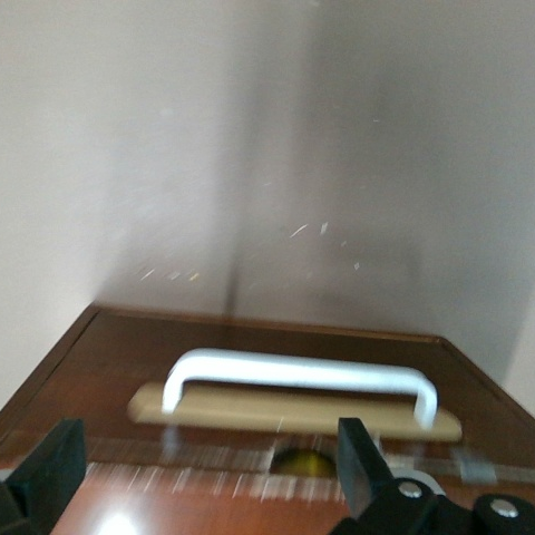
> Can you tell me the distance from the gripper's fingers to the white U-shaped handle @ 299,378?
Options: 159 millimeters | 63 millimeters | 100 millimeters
100 millimeters
